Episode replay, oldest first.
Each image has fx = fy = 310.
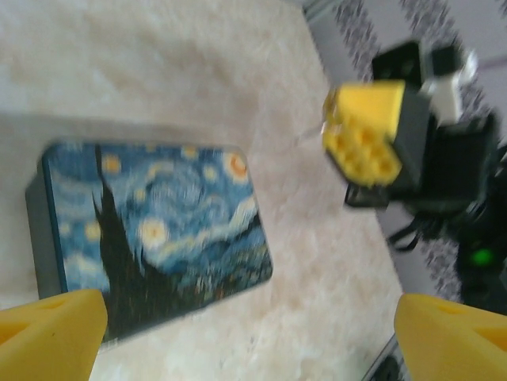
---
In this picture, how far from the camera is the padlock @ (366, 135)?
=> Depth: 181 mm.
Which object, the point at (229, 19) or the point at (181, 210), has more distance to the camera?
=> The point at (229, 19) is further away.
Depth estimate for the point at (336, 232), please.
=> 528 mm, roughly.
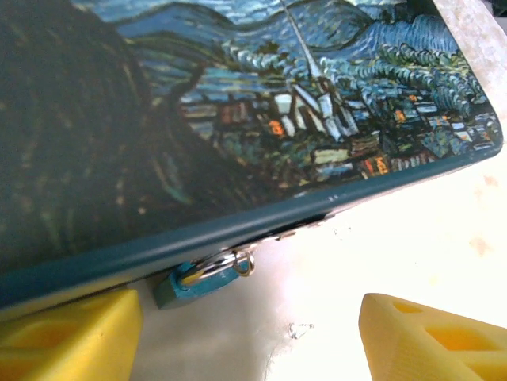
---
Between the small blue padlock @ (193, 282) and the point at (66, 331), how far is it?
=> I get 33 mm.
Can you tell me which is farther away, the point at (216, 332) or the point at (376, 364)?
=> It's the point at (216, 332).
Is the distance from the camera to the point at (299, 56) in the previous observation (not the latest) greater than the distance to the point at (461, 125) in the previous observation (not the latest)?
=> Yes.
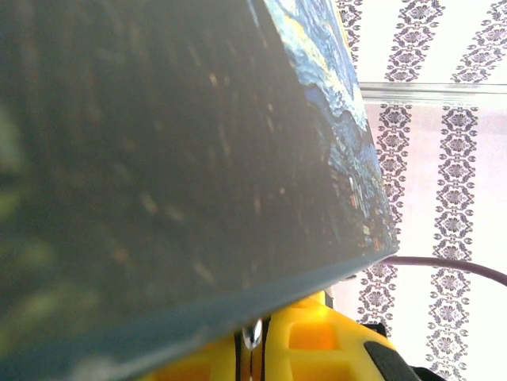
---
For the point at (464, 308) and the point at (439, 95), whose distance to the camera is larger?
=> The point at (439, 95) is farther.
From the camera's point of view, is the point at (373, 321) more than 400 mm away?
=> Yes.
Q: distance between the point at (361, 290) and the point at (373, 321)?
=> They're about 66 mm apart.
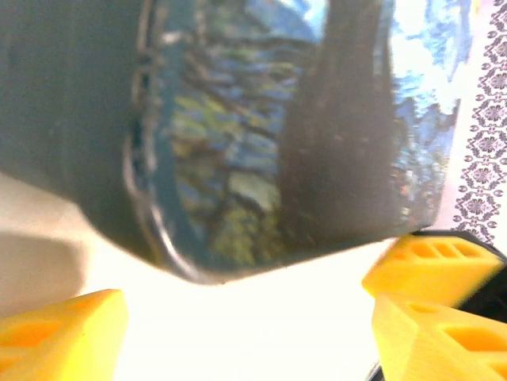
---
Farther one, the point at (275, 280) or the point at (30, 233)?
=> The more distant is the point at (275, 280).
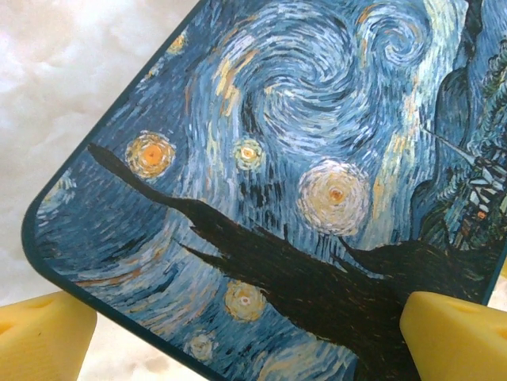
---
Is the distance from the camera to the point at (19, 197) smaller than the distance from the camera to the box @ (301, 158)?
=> No.
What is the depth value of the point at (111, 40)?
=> Approximately 164 mm.
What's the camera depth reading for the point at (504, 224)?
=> Approximately 99 mm.
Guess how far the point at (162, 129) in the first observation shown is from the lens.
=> I'd say 341 mm.
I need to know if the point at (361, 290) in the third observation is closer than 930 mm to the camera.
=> Yes.
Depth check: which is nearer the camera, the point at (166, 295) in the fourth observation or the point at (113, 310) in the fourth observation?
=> That would be the point at (113, 310) in the fourth observation.
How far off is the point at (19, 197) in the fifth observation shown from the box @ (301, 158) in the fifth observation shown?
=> The distance is about 136 mm.
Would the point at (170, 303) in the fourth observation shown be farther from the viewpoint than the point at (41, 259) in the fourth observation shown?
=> Yes.
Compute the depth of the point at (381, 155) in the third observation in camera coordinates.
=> I'd estimate 726 mm.
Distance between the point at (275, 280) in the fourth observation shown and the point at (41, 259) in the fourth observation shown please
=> 131 mm
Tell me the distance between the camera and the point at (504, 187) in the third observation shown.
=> It's about 638 mm away.
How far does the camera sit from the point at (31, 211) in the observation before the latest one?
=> About 84 mm.
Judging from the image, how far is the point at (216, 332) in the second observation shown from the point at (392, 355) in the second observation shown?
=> ~57 mm
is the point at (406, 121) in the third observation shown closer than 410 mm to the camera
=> No.
